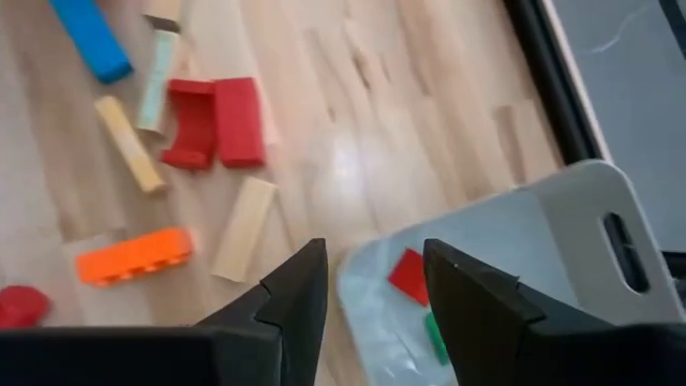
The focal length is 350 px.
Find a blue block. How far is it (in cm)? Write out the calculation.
Pixel: (89, 35)
Edges: (75, 45), (107, 27)
Span in pixels = √((107 − 75)² + (45 − 27)²) = 37 px
Physical span ≈ 2.7 cm
Depth = focal length × physical span / span in pixels = 350 × 2.7 / 37 = 25.5 cm
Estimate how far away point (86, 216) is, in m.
0.26
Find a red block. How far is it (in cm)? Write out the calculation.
Pixel: (237, 101)
Edges: (236, 78), (242, 166)
Span in pixels = √((242 − 236)² + (166 − 78)²) = 88 px
Physical span ≈ 6.5 cm
Depth = focal length × physical span / span in pixels = 350 × 6.5 / 88 = 25.9 cm
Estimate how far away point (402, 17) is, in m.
0.30
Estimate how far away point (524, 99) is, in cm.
30.7
